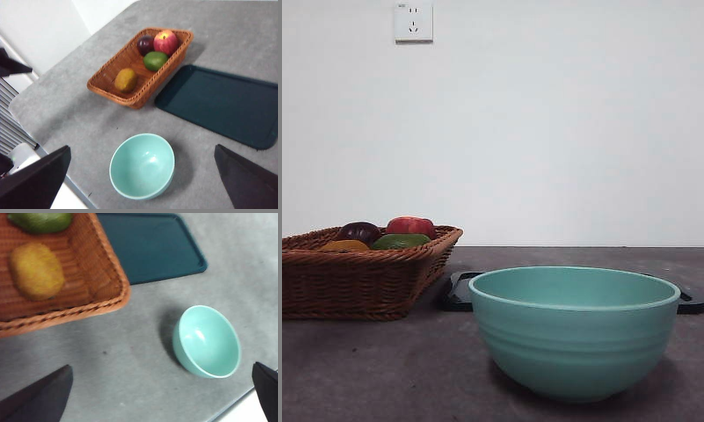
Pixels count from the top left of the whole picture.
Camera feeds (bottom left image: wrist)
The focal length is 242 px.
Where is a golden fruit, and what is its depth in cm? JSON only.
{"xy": [37, 271], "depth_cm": 29.2}
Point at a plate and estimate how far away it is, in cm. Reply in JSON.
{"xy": [147, 244], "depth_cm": 48.3}
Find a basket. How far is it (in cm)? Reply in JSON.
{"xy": [108, 262], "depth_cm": 34.2}
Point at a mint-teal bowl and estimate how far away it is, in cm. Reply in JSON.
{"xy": [208, 341], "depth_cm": 43.8}
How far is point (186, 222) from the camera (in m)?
0.594
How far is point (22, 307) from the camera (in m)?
0.307
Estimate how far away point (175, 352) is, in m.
0.384
